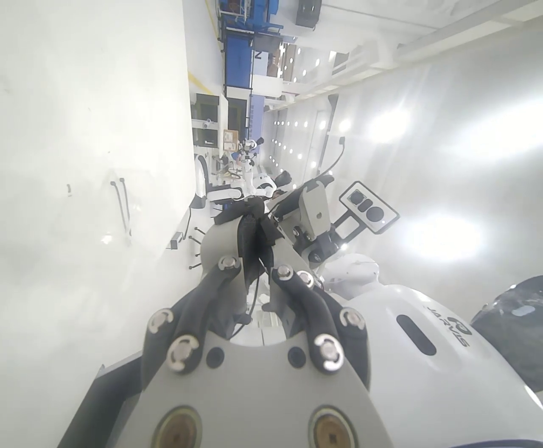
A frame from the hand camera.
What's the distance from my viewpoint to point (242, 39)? 427.9 cm
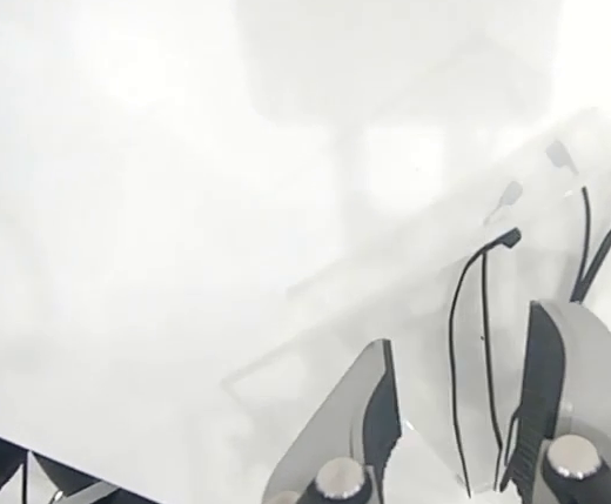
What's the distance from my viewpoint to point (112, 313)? 17.3 cm
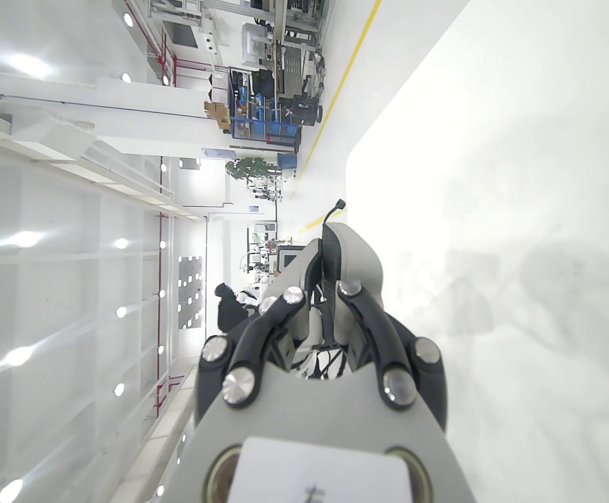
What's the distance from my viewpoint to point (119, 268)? 474.4 cm
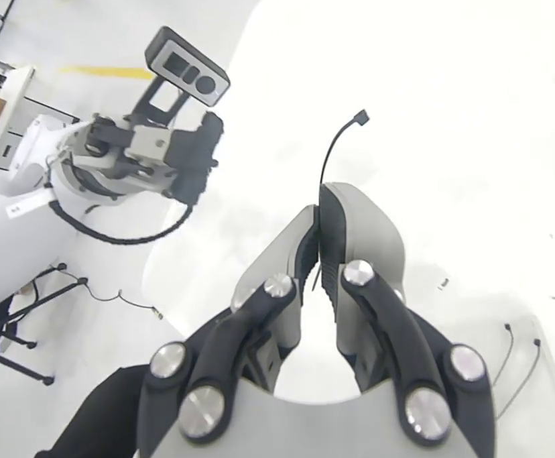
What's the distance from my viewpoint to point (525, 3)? 24.8 cm
